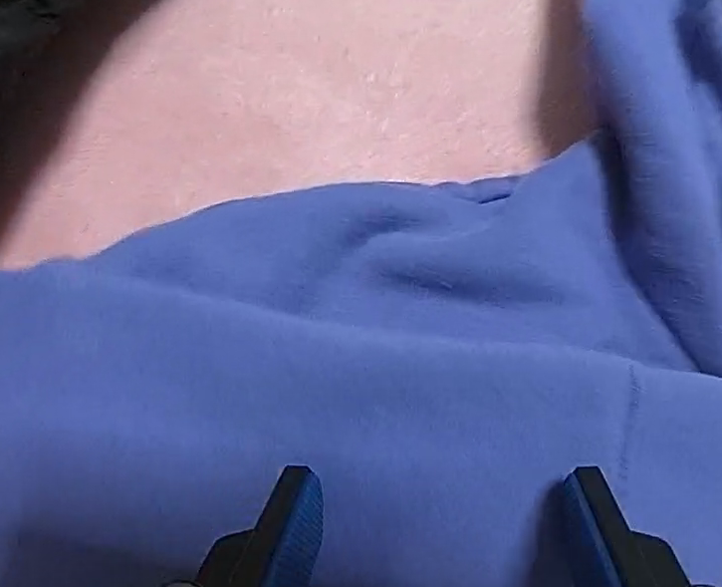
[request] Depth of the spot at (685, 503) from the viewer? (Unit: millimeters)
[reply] That's 109 mm.
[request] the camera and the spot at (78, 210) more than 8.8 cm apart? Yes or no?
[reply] Yes
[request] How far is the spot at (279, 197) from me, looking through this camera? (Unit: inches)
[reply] Roughly 5.7 in.
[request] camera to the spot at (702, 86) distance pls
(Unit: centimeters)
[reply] Maybe 14.5 cm.
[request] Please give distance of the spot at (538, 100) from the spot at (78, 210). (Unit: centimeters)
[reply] Estimated: 13.4 cm.
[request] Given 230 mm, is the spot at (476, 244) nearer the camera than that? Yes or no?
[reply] Yes
